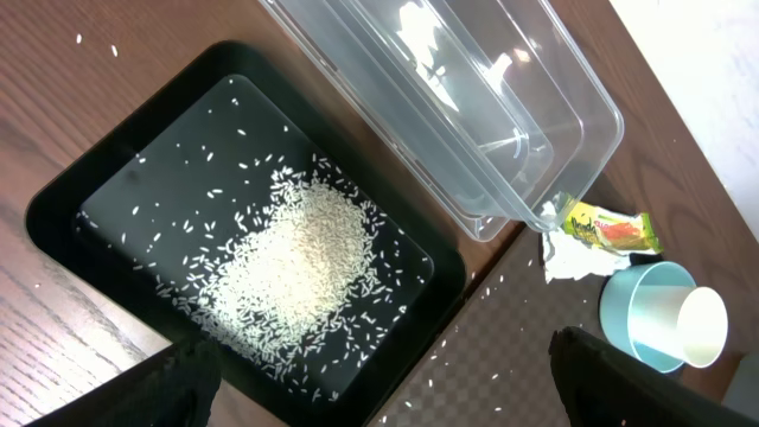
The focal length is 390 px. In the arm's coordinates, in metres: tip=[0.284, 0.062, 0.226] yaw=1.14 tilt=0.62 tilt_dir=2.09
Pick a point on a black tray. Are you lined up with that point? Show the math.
Black tray: pixel (107, 184)
Spot straight below the gripper: (269, 263)
Error right in the image ≈ -0.113 m
Error up in the image ≈ 0.058 m
Image right, in the arm's axes = (cos(yaw), sin(yaw)) = (cos(1.14), sin(1.14)) = (0.418, 0.909)
Image up, in the arm's axes = (-sin(yaw), cos(yaw)) = (-0.909, 0.418)
Move = error right × image right + error up × image up = -0.113 × (0.418, 0.909) + 0.058 × (-0.909, 0.418) = (-0.100, -0.078) m
Goal = tip + move = (0.284, 0.062) + (-0.100, -0.078) = (0.184, -0.016) m
Length of the move = √((-0.100)² + (-0.078)²) = 0.127 m
Lined up (within 0.02 m)? 0.127 ≥ 0.02, so no
